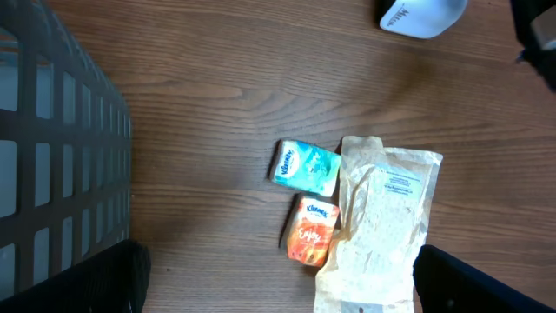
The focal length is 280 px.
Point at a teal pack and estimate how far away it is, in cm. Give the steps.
Pixel: (306, 166)
Edge pixels: (272, 157), (336, 176)
Size in the image = sqrt((336 - 272)^2 + (176 - 157)^2) = 67 px
Physical size ≈ 7.9 cm
Distance from the camera = focal length * physical size / size in the image = 280 * 7.9 / 67 = 33.0 cm
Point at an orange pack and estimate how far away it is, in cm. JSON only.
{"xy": [314, 230], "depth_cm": 33.3}
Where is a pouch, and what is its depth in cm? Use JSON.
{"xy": [378, 230], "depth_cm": 33.8}
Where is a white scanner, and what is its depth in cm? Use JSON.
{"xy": [422, 14], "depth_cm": 33.6}
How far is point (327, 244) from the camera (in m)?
0.337
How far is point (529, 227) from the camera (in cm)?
43.1
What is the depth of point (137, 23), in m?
0.317
